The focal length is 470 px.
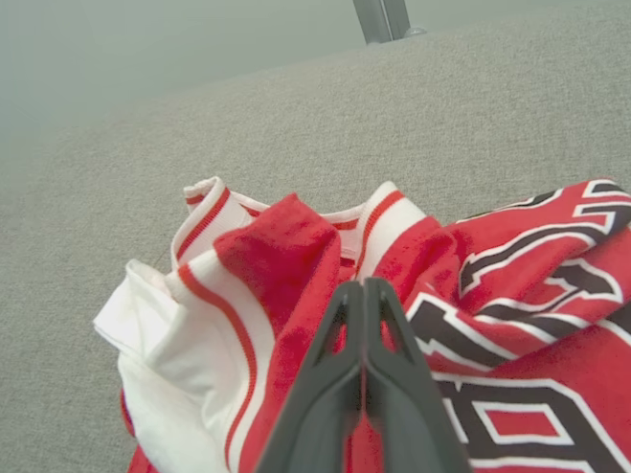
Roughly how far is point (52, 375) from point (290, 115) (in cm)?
23.3

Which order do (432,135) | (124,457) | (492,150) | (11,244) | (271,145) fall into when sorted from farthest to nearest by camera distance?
1. (11,244)
2. (271,145)
3. (432,135)
4. (492,150)
5. (124,457)

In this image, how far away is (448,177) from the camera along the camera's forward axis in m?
0.25

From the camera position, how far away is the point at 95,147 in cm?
47.2

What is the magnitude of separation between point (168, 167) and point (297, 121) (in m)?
0.11

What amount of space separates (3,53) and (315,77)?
832mm

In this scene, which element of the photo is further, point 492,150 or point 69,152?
point 69,152

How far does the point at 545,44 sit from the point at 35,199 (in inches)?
16.98

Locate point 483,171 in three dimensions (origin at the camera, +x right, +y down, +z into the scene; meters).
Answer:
(0.088, -0.034, 0.244)

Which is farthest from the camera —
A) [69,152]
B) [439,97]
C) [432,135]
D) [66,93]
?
[66,93]

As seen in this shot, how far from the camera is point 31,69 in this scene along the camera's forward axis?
95.9cm

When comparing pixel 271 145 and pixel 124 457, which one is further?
pixel 271 145

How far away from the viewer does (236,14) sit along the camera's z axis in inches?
30.34

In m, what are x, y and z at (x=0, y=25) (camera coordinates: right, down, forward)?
(-0.573, -0.385, 0.899)

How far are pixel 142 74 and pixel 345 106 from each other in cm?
68.1

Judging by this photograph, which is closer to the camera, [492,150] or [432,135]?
[492,150]

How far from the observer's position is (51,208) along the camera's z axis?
40.8cm

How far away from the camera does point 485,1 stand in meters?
0.67

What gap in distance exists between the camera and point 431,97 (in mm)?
312

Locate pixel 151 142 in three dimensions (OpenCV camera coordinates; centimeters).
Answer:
(-14.2, -8.2, 42.8)

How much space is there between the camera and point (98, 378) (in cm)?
25.2

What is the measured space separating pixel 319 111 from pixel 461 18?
0.46 meters

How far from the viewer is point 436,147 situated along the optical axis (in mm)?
271
